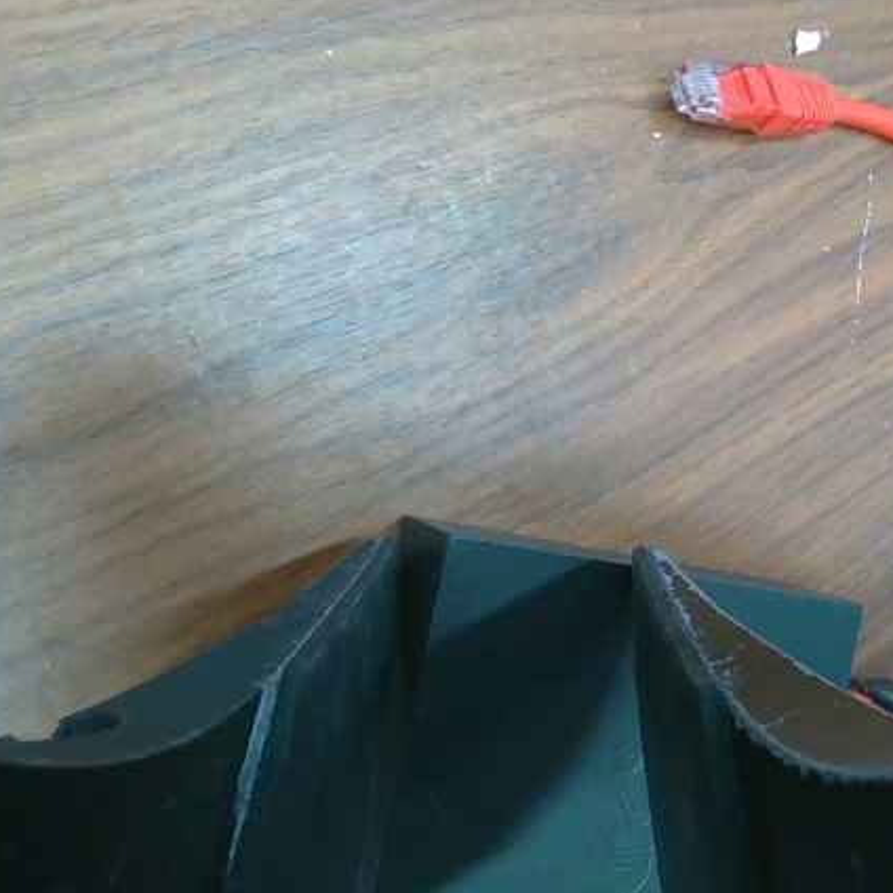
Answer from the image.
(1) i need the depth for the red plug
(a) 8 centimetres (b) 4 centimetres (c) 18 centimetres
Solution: c
